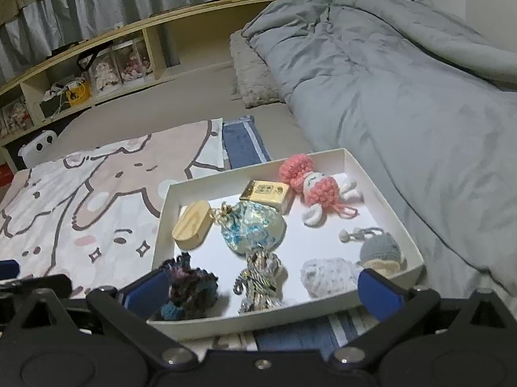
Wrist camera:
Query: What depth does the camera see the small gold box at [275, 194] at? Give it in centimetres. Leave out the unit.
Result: 45.7
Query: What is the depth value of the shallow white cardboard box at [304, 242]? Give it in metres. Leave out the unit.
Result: 0.405
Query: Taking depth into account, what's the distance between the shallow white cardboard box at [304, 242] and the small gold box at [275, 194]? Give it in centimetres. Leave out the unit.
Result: 9.3
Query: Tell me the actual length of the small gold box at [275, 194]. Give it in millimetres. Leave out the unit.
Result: 78
